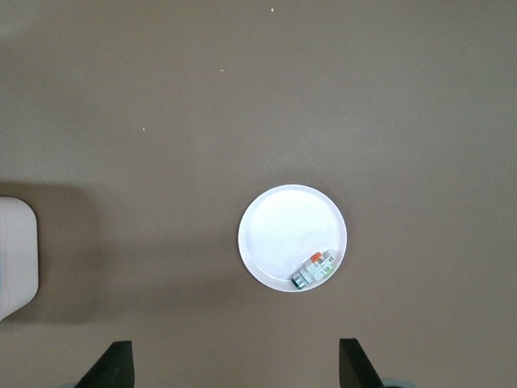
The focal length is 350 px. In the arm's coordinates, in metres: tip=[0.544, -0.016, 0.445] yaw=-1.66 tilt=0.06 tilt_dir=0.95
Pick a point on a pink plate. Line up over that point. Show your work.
Pink plate: pixel (280, 227)
Where the gripper would land: (265, 231)
Gap right in the image ≈ 0.026 m
Gap up in the image ≈ 0.007 m
Image right, in the arm's axes = (cos(yaw), sin(yaw)) = (cos(-1.66), sin(-1.66)) = (-0.089, -0.996)
Image up, in the arm's axes = (-sin(yaw), cos(yaw)) = (0.996, -0.089)
Move = gap right · image right + gap up · image up = 0.026 · (-0.089, -0.996) + 0.007 · (0.996, -0.089) = (0.005, -0.027) m
New position = tip + move = (0.544, -0.016) + (0.005, -0.027) = (0.549, -0.043) m
Distance to move = √(0.005² + (-0.027)²) = 0.027 m
Lined up to begin with (within 0.02 m)? 0.027 ≥ 0.02, so no
